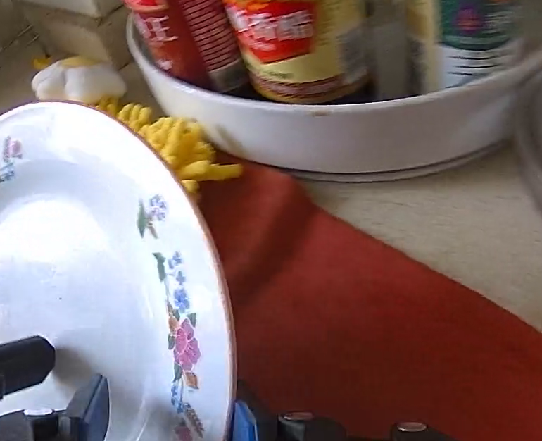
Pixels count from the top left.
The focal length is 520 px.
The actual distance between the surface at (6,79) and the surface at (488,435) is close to 19 in.
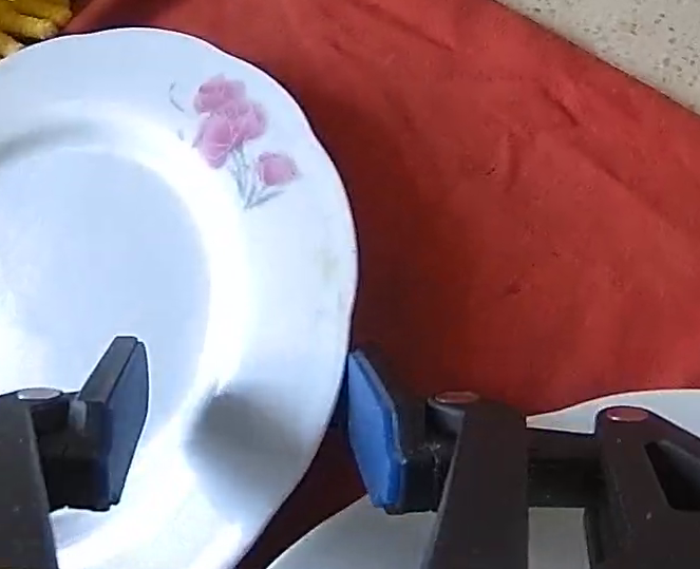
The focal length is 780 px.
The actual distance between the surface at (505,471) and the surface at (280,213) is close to 3 in.
